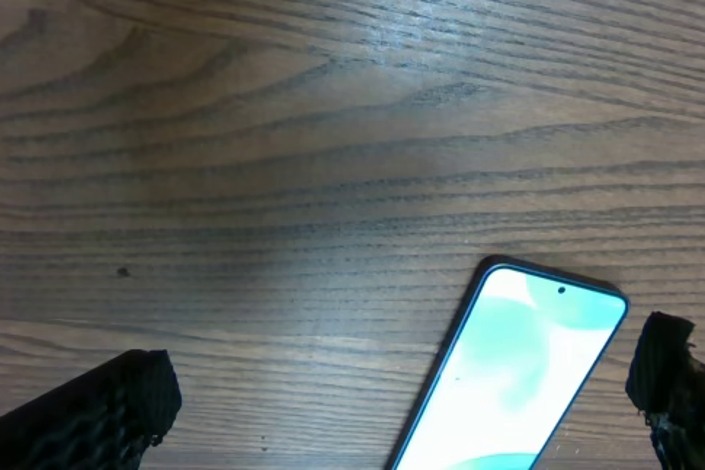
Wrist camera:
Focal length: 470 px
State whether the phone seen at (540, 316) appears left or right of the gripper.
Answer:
right
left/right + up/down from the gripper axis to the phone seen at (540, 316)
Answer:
right: 6.9 centimetres and down: 6.4 centimetres
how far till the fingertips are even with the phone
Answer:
about 9.9 centimetres
